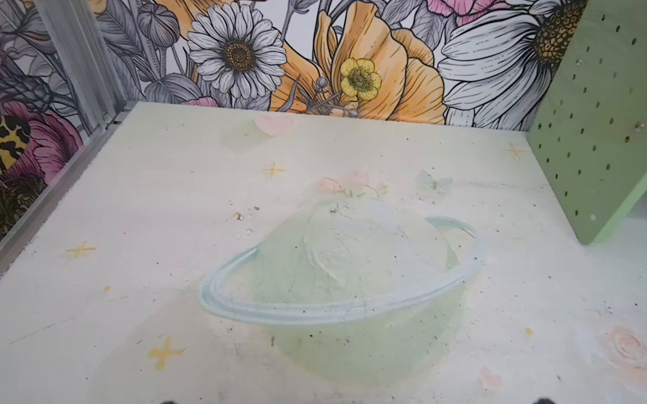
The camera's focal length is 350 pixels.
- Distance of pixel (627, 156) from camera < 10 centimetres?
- no
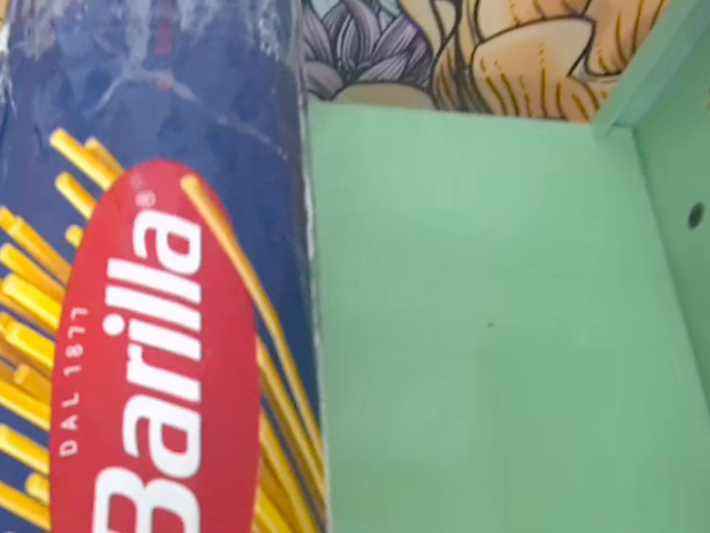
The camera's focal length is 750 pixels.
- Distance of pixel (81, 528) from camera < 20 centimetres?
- yes
